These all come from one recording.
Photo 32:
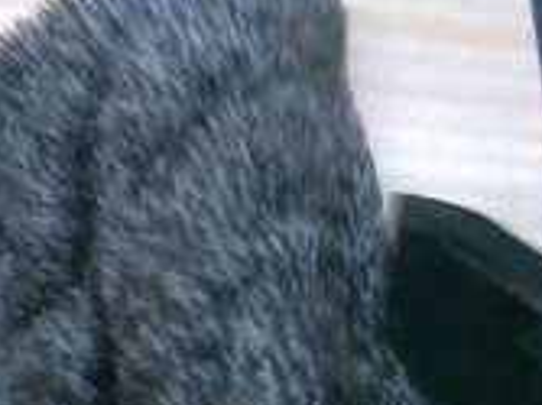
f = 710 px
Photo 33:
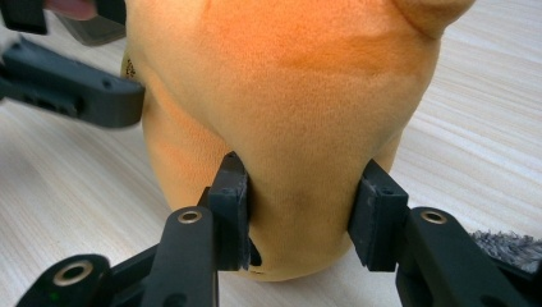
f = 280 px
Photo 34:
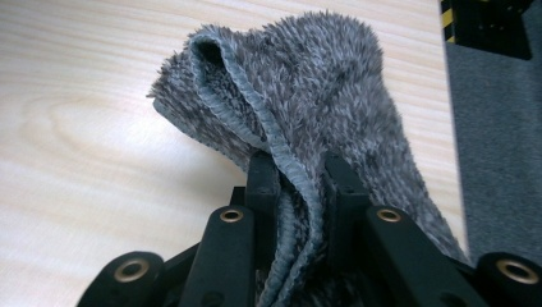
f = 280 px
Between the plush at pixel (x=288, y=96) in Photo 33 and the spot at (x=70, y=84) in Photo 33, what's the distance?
7.4 cm
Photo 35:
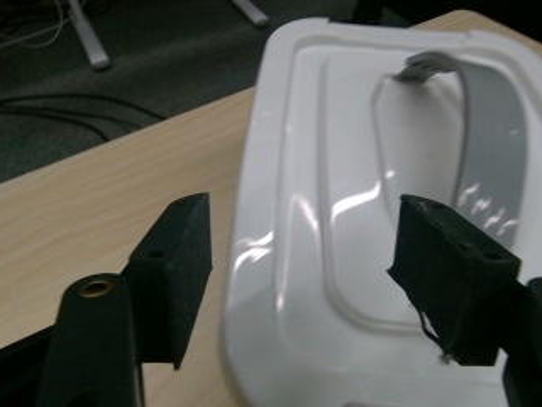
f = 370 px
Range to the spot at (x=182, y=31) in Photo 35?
171.9 cm
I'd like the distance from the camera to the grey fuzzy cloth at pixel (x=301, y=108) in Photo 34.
9.6 cm
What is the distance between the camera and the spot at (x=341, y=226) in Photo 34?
7.6 cm
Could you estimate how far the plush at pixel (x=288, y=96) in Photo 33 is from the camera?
6.6 cm
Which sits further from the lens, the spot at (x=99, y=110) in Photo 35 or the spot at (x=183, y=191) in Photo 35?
the spot at (x=99, y=110) in Photo 35
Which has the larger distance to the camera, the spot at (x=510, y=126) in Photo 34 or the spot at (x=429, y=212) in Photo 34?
the spot at (x=510, y=126) in Photo 34
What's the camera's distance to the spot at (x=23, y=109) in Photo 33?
23.7 cm
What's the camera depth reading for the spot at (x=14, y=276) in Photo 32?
13.4 cm
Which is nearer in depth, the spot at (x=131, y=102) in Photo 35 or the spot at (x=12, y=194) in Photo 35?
the spot at (x=12, y=194) in Photo 35
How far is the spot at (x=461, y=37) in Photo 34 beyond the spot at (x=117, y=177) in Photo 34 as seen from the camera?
103.2 cm
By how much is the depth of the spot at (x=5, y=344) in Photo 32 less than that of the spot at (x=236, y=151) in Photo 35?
22.6 cm
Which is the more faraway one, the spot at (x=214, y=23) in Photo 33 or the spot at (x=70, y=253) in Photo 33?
the spot at (x=70, y=253) in Photo 33
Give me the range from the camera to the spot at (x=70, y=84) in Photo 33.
9.1 cm
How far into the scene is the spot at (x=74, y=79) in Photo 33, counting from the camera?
9.0 cm
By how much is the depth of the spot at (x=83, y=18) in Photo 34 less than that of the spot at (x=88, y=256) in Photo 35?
10.9 cm
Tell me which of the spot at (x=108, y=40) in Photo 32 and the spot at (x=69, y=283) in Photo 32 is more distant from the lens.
the spot at (x=108, y=40) in Photo 32
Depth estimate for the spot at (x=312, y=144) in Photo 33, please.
7.1 cm
